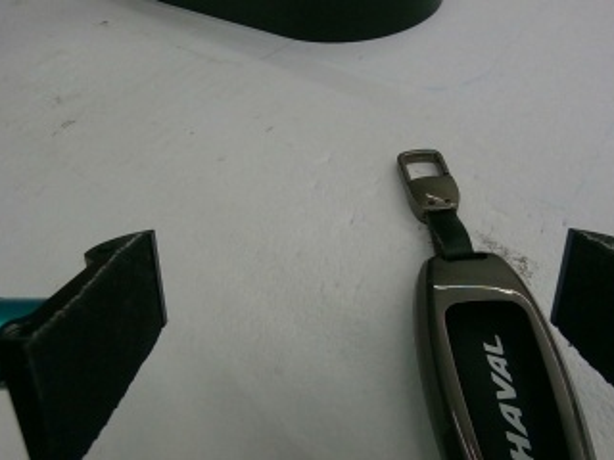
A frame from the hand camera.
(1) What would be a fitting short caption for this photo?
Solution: HAVAL key fob on a white surface
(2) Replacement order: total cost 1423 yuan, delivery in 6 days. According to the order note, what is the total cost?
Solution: 1423 yuan
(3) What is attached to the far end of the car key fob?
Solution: A short dark strap with a metal clasp
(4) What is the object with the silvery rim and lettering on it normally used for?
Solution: It is normally used to lock, unlock and start a car.
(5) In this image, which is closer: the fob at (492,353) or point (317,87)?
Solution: the fob at (492,353)
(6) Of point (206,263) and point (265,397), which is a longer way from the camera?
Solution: point (206,263)
